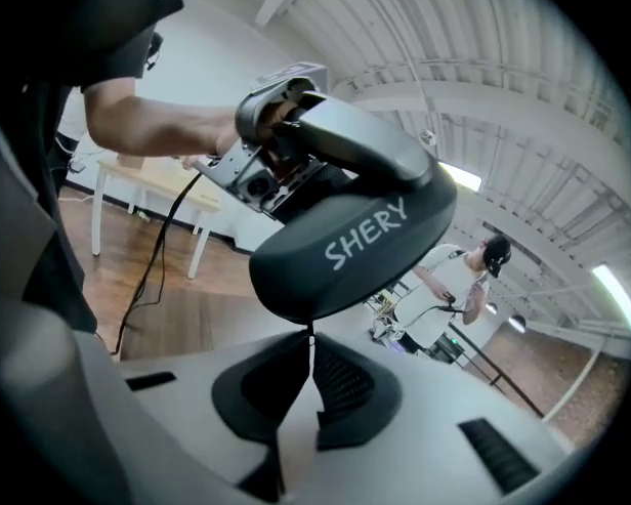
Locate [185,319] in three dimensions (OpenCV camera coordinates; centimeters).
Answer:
(-29.9, 15.7, 27.8)

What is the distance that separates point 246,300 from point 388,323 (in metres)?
0.71

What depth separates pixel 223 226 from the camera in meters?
2.01

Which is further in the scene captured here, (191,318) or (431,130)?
(431,130)

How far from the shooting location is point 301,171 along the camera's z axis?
14.0 centimetres

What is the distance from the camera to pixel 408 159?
0.08 m

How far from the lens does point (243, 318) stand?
0.41 meters

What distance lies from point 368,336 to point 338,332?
22.4cm

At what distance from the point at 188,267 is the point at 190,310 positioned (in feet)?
4.68

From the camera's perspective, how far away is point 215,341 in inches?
11.37

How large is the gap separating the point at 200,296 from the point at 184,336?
0.14 metres

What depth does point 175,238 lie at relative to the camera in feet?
4.84

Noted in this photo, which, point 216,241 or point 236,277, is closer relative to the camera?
point 236,277

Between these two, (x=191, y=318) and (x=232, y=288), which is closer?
(x=191, y=318)

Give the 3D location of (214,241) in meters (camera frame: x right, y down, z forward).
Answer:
(-1.531, -0.165, 2.083)

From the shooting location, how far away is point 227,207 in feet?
6.18

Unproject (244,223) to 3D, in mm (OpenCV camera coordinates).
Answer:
(-1035, -415, 2094)

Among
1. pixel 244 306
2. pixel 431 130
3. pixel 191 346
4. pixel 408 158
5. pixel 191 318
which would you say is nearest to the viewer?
pixel 408 158

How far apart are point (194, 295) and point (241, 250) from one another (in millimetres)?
2091

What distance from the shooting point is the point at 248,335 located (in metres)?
0.36

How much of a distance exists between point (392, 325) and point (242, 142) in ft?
3.00

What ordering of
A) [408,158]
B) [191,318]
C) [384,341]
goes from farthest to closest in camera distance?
[384,341] > [191,318] > [408,158]

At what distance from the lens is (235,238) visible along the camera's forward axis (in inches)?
85.18
